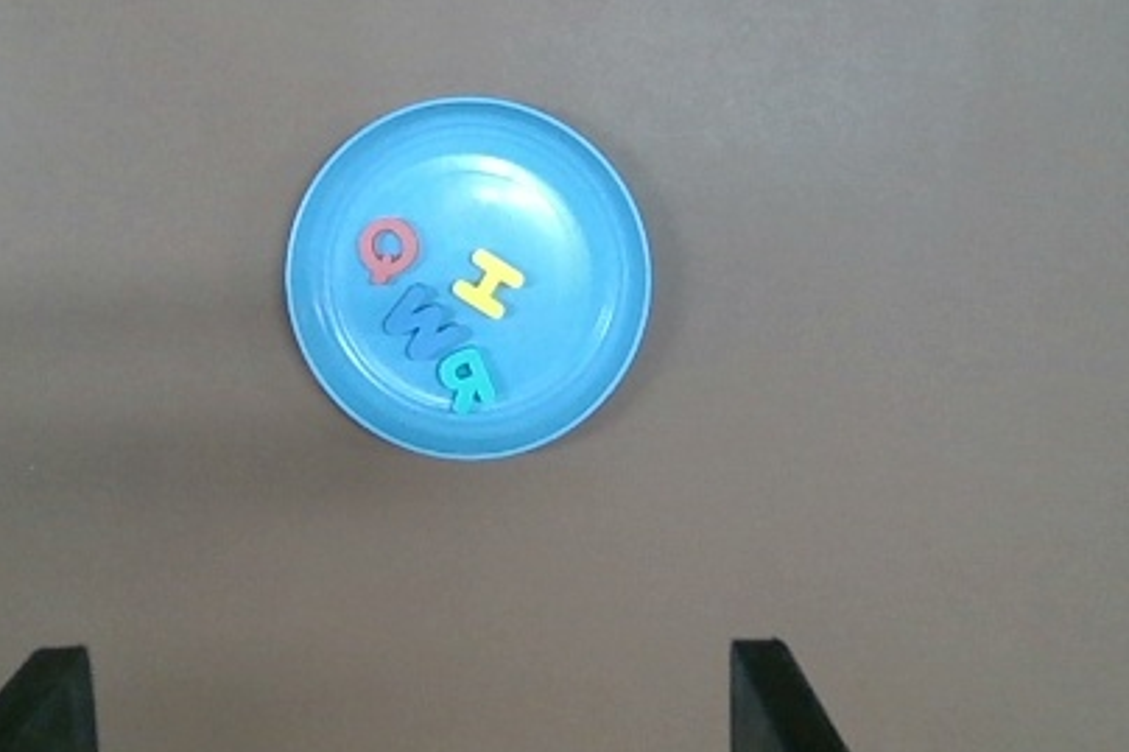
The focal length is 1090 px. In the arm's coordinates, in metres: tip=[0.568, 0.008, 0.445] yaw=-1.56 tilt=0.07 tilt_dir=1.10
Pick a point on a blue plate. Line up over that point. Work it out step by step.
Blue plate: at (470, 280)
Where the gripper would land: (511, 306)
Error right in the image ~ -0.022 m
Error up in the image ~ 0.014 m
Image right, in the arm's axes = (cos(yaw), sin(yaw)) = (cos(-1.56), sin(-1.56)) = (0.011, -1.000)
Image up, in the arm's axes = (-sin(yaw), cos(yaw)) = (1.000, 0.011)
Move = error right * image right + error up * image up = -0.022 * (0.011, -1.000) + 0.014 * (1.000, 0.011) = (0.014, 0.022) m
New position = tip + move = (0.568, 0.008) + (0.014, 0.022) = (0.582, 0.030) m
Length of the move = sqrt(0.014**2 + 0.022**2) = 0.026 m
Lined up to begin with (within 0.02 m)? 0.026 >= 0.02, so no
